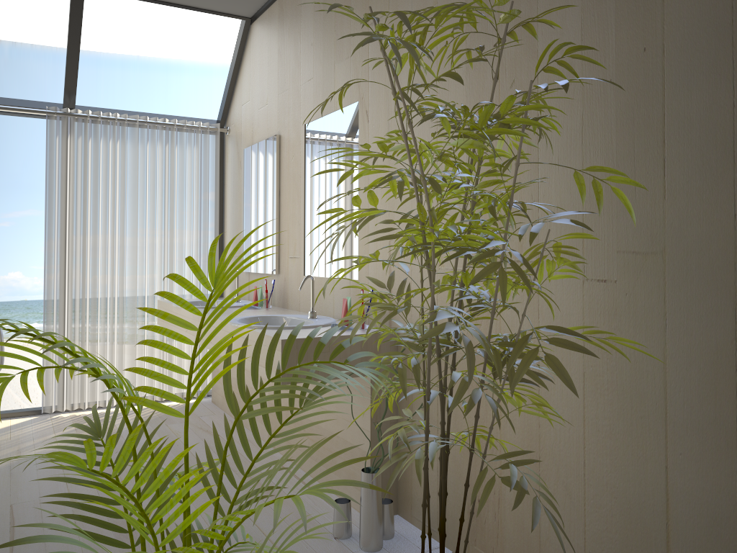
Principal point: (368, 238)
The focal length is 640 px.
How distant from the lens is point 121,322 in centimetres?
452

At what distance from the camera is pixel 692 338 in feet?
5.08

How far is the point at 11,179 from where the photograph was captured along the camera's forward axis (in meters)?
13.3

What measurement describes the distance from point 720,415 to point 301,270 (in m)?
2.48

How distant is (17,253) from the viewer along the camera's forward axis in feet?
43.6

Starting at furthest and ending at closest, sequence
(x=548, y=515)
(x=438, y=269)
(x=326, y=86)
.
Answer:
(x=326, y=86) → (x=438, y=269) → (x=548, y=515)

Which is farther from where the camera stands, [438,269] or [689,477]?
[438,269]

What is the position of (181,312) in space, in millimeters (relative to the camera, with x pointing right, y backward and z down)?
(-1149, -3919, 454)

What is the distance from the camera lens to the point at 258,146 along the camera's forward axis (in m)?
4.26

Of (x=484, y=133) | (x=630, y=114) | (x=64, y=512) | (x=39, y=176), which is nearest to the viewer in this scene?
(x=484, y=133)

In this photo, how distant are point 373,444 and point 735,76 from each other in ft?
6.24

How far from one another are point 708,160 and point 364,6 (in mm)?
1955

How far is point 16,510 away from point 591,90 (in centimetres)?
283

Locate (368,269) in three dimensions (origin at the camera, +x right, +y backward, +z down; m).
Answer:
(0.00, -2.96, 0.15)

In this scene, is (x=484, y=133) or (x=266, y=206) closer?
(x=484, y=133)

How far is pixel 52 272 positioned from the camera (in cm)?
430

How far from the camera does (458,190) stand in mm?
1690

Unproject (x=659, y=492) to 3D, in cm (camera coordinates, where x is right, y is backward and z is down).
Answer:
(74, -162, 65)

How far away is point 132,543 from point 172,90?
47.3ft

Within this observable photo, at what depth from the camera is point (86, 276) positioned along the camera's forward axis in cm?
439

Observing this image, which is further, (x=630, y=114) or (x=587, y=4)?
(x=587, y=4)

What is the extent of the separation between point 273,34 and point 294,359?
7.97ft

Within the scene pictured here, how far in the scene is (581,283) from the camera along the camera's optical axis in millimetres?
1851
